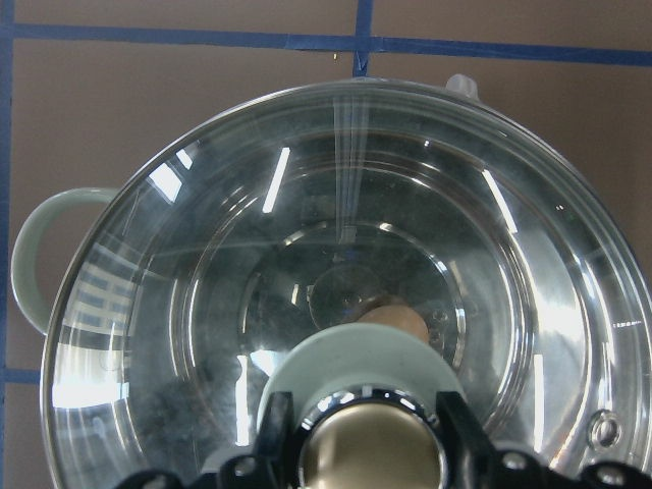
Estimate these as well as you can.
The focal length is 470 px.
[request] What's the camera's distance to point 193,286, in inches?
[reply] 9.9in
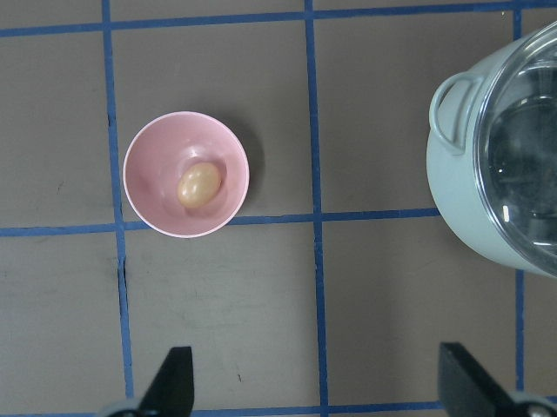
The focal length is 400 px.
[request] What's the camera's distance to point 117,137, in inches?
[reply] 19.0in
